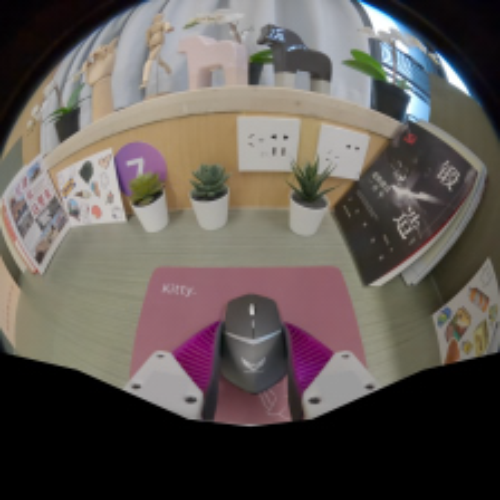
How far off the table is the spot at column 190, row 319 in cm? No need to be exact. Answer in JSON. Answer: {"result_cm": 0}
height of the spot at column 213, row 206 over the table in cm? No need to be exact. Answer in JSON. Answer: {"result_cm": 5}
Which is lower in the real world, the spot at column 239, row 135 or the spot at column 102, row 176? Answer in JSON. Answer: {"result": "spot at column 102, row 176"}
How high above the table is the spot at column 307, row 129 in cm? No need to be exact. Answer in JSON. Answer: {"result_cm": 15}
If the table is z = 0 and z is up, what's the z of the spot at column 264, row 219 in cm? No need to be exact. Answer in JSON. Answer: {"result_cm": 0}
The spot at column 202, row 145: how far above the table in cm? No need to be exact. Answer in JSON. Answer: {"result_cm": 12}
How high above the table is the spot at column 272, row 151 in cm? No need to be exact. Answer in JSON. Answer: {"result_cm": 11}
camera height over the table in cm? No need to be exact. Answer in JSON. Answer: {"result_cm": 21}
